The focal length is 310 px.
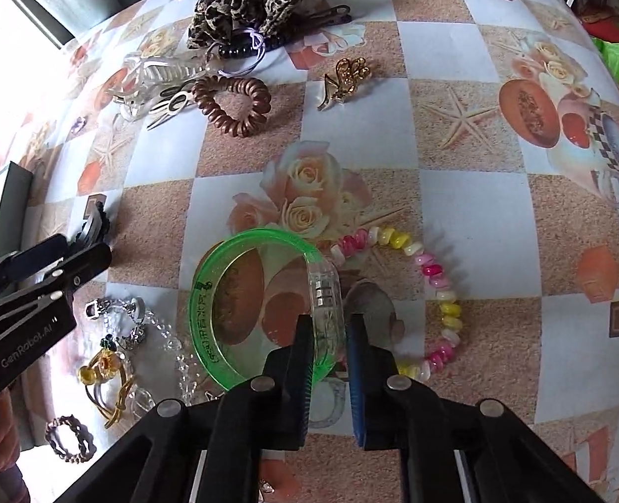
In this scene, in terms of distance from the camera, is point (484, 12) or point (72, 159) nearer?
point (484, 12)

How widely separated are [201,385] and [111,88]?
272 millimetres

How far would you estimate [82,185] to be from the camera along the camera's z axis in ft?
0.632

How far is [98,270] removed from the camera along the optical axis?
6.20 inches

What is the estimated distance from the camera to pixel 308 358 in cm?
9.2

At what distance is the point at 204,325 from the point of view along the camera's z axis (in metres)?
0.141

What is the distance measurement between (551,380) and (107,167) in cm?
31.1

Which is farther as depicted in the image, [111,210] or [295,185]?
[111,210]

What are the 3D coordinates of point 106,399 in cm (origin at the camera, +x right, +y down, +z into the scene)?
(-13.4, 9.5, 14.9)

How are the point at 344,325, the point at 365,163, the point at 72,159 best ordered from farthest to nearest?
the point at 72,159, the point at 365,163, the point at 344,325

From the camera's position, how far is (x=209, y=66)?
0.178 meters

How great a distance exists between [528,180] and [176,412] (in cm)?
17.9

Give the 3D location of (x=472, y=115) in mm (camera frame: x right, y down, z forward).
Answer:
(91, -77, 142)

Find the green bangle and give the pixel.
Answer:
(256,301)

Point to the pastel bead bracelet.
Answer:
(414, 301)

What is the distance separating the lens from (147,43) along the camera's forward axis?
0.226 meters

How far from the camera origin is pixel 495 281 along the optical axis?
0.123 meters

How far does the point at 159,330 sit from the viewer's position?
151 mm

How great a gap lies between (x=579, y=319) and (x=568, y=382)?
0.033 metres
